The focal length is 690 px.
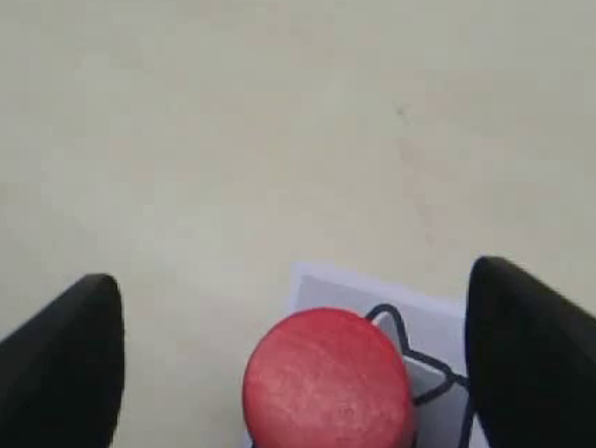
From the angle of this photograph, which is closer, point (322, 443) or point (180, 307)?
point (322, 443)

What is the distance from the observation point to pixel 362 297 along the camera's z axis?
0.675 ft

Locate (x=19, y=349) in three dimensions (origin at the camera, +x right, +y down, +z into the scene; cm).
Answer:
(-3.5, 1.6, 8.9)

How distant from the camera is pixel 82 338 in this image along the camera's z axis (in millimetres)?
98

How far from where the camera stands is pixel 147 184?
0.758 ft

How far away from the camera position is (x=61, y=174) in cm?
23.8

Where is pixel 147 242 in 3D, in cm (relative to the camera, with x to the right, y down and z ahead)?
(-4.8, 0.6, 22.4)

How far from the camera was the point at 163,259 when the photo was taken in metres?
0.22

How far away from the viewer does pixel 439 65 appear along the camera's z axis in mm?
229

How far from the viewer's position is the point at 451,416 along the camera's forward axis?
19.2cm

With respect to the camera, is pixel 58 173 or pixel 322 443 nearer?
pixel 322 443

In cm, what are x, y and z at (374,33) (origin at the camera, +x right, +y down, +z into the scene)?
(2.7, -6.6, 23.7)

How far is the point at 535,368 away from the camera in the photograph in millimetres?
94

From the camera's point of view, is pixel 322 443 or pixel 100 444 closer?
pixel 100 444

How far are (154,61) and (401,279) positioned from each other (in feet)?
0.39

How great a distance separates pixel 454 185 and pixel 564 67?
5.3 cm

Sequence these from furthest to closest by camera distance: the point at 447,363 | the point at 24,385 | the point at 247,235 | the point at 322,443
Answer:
the point at 247,235 > the point at 447,363 > the point at 322,443 > the point at 24,385

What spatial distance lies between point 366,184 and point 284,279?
0.128 ft

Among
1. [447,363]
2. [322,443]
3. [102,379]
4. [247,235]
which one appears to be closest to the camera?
[102,379]

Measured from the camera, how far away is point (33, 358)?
3.43 inches

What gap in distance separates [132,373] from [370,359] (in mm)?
92

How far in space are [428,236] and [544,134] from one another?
0.05 metres
